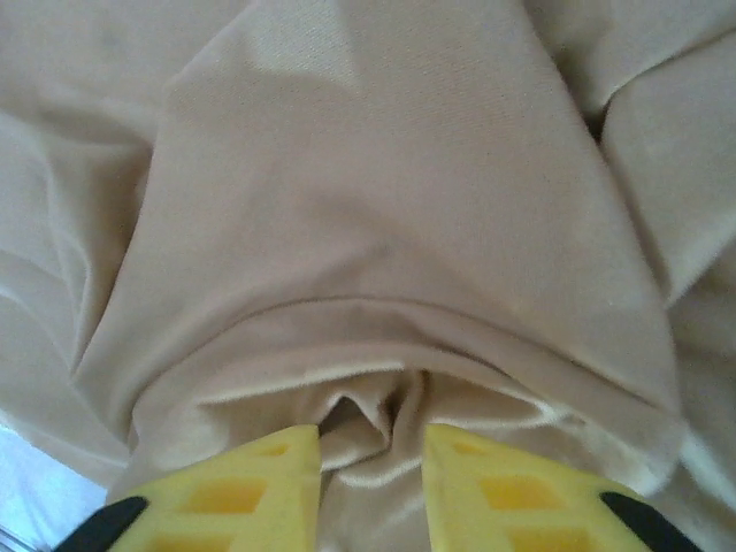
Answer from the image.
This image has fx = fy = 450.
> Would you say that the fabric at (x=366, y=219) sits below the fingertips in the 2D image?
no
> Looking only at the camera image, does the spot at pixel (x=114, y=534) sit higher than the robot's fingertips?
no
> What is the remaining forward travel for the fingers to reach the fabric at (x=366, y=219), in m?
0.027 m
